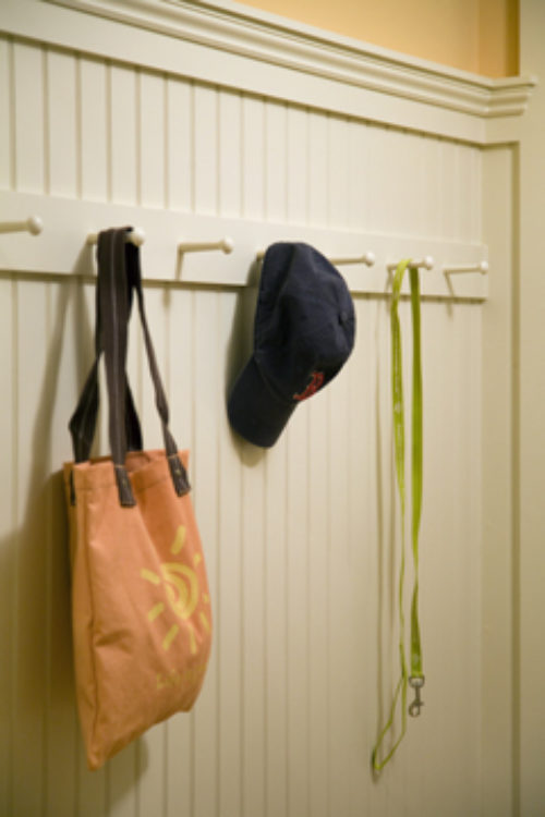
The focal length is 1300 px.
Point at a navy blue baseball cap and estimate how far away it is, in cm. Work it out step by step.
Location: (292, 340)
Edge pixels: (257, 444), (318, 253)
Apparent size = sqrt((318 - 257)**2 + (444 - 253)**2) = 201 px
True size ~ 25.9 cm
Depth = focal length * true size / apparent size = 1300 * 25.9 / 201 = 167.5 cm
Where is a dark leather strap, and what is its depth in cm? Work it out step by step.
Location: (114, 363)
Edge pixels: (110, 230), (130, 504)
Apparent size = sqrt((130 - 110)**2 + (504 - 230)**2) = 275 px
True size ~ 31.9 cm
Depth = focal length * true size / apparent size = 1300 * 31.9 / 275 = 150.8 cm
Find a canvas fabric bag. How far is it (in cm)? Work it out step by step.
Location: (130, 543)
Edge pixels: (117, 233), (138, 734)
Apparent size = sqrt((138 - 117)**2 + (734 - 233)**2) = 501 px
True size ~ 57.4 cm
Depth = focal length * true size / apparent size = 1300 * 57.4 / 501 = 148.9 cm
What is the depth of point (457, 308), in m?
2.068
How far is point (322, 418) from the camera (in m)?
1.857
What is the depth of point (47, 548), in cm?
154.9
